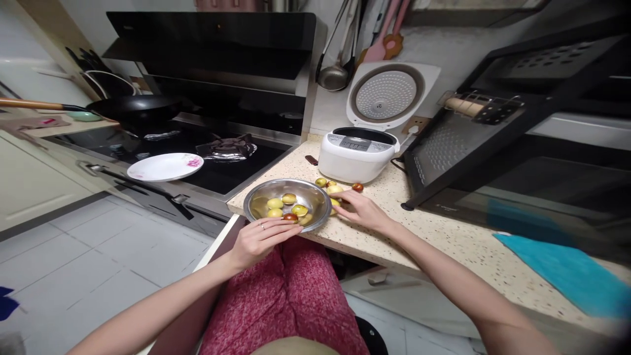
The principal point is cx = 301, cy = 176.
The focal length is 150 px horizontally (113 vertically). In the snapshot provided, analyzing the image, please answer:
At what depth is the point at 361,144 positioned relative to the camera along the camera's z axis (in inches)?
16.29

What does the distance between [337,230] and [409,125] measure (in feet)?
1.983

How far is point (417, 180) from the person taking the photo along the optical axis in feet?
1.594

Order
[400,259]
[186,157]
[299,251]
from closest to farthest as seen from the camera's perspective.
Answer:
[400,259]
[299,251]
[186,157]

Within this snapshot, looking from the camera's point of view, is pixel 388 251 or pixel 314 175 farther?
pixel 314 175

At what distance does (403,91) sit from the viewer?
482mm

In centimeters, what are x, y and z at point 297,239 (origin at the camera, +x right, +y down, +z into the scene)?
(-1.5, 29.2, 54.3)

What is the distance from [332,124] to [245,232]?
28.42 inches

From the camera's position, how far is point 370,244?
0.344 meters

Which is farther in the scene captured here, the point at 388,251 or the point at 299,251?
the point at 299,251

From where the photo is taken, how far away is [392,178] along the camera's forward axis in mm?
586

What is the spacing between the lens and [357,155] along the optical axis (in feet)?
1.323

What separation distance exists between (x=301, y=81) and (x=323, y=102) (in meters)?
0.157

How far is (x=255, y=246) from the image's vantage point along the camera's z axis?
0.808 feet

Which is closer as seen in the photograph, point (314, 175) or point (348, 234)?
point (348, 234)

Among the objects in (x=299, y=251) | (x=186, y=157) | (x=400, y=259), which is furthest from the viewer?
(x=186, y=157)

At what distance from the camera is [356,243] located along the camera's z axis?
1.129 feet

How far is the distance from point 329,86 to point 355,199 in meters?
0.536

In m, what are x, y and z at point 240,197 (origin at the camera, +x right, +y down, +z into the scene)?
(-0.173, 0.079, 0.433)

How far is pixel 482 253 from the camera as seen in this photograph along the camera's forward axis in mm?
357

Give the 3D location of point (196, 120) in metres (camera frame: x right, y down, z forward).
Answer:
(-0.713, -0.505, 1.052)

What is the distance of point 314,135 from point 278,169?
1.230 ft

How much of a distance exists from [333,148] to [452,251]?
0.422m
